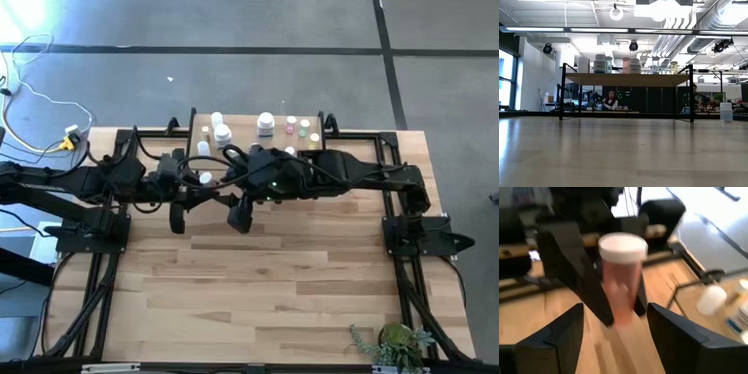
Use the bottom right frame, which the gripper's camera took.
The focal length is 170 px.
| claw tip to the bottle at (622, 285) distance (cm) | 1.6 |
